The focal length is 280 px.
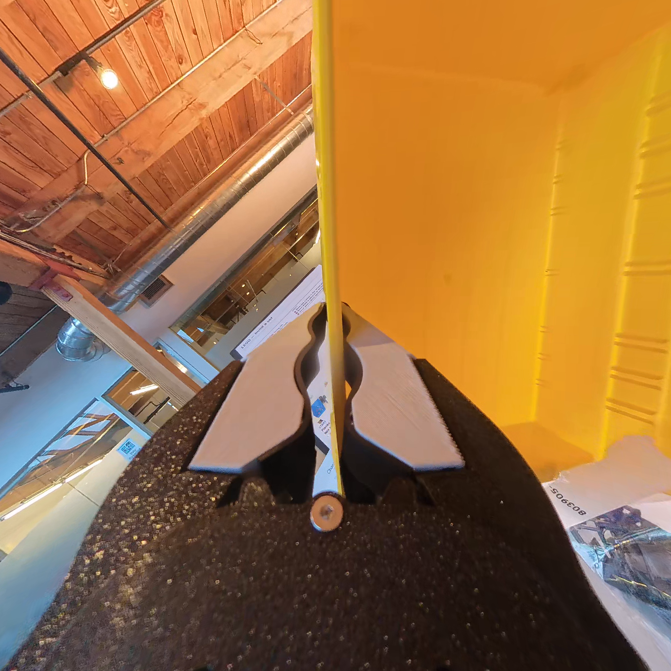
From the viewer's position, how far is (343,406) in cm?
11.5

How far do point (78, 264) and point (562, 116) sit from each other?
11.793ft

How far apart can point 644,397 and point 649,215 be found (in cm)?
11.2

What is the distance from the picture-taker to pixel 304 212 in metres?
4.834

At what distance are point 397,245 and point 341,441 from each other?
141 millimetres

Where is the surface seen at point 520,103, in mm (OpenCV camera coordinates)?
(128, -159, 194)

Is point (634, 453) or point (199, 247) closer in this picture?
point (634, 453)

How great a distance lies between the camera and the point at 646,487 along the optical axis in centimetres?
17.2

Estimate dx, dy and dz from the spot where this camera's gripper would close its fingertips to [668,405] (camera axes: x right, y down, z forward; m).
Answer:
(0.199, 0.057, 0.016)

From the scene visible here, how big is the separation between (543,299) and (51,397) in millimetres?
4803

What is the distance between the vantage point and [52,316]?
11.086 feet

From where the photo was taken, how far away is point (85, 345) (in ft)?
9.201

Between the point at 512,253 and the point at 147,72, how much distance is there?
132.46 inches

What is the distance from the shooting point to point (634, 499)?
16.3 centimetres

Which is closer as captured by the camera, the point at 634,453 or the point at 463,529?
the point at 463,529

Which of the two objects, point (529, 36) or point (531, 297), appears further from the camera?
point (531, 297)

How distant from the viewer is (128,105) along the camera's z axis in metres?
2.357

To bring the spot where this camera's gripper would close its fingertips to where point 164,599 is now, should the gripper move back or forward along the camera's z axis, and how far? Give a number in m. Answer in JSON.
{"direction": "back", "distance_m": 0.111}

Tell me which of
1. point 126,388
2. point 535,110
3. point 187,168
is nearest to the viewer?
point 535,110

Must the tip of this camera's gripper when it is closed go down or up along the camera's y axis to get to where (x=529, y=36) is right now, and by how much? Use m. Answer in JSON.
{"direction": "up", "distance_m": 0.165}

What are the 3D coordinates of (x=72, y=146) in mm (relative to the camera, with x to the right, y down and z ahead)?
(-2106, -1517, 2257)

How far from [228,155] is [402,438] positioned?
4.665m

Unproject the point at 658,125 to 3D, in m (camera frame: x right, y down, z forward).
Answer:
(0.183, -0.119, 0.160)

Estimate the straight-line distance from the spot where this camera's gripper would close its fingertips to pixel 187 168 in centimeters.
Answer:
422.0

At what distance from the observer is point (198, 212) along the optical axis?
2.858 meters

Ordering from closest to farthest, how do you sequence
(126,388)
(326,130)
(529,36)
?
(326,130) < (529,36) < (126,388)

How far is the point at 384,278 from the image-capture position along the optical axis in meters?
0.201
